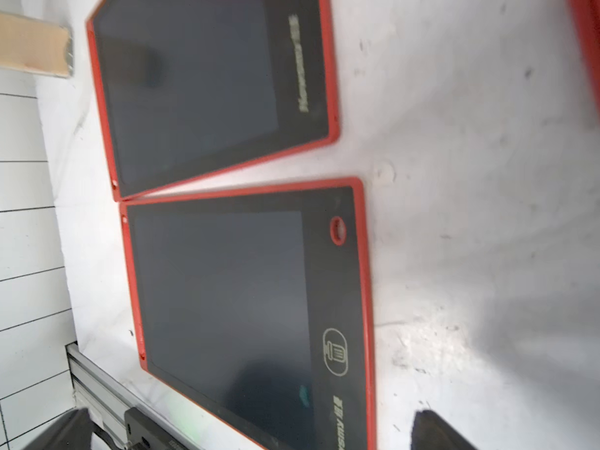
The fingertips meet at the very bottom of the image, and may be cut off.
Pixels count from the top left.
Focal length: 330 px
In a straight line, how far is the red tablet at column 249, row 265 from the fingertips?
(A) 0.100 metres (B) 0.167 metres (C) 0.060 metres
(A) 0.100 metres
